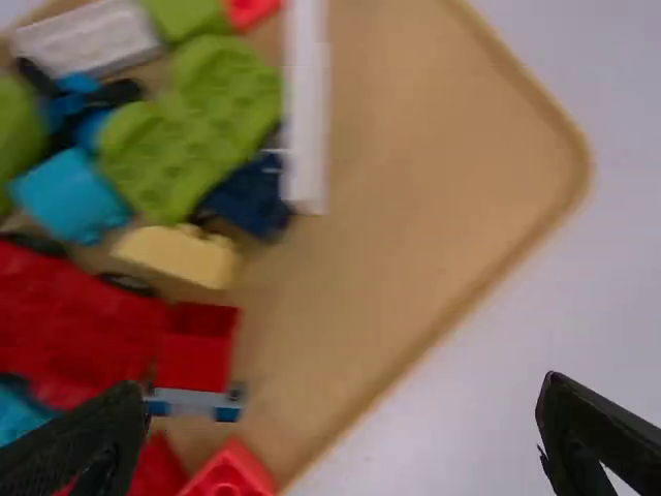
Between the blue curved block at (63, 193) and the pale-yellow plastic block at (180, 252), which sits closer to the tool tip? The pale-yellow plastic block.
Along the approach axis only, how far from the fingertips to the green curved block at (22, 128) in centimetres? ~10.8 cm.
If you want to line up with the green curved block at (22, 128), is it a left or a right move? Left.
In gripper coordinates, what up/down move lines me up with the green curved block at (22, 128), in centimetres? Up: 4.5 cm.
